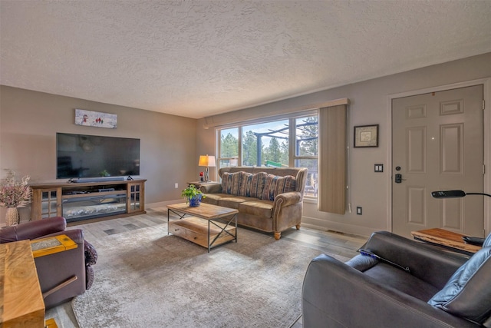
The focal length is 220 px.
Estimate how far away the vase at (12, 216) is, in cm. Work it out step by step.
Opposite edges: (11, 207), (11, 225)
Real size across the view ≈ 28.6 cm
Size in pixels = 225 − 207 = 18 px
Depth = focal length × real size / size in pixels = 220 × 28.6 / 18 = 349.6 cm
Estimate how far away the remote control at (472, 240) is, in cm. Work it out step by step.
Opposite edges: (462, 238), (484, 241)
Real size across the view ≈ 16.7 cm
Size in pixels = √((484 − 462)² + (241 − 238)²) = 22 px
Depth = focal length × real size / size in pixels = 220 × 16.7 / 22 = 167.0 cm
